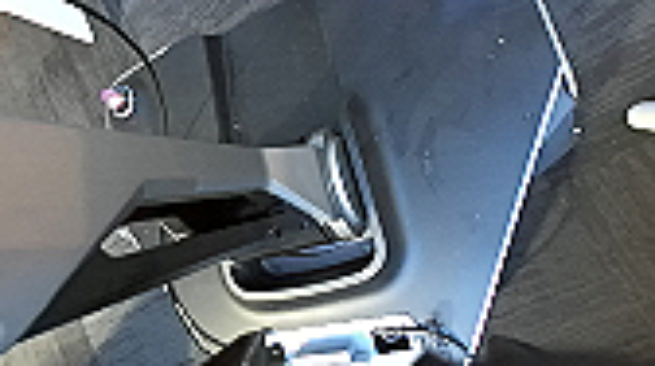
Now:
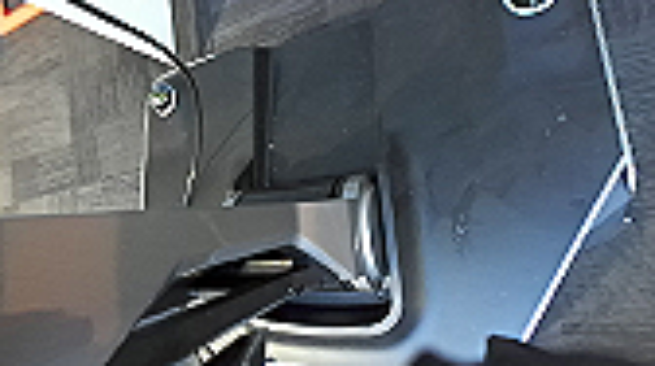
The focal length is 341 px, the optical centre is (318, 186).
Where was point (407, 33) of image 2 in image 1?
out of view
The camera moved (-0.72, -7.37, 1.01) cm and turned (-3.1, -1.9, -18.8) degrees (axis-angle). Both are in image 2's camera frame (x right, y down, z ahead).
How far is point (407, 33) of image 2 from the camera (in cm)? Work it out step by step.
Match in image 1: out of view, so can't triangulate
Depth by eye ~ 43.7 cm
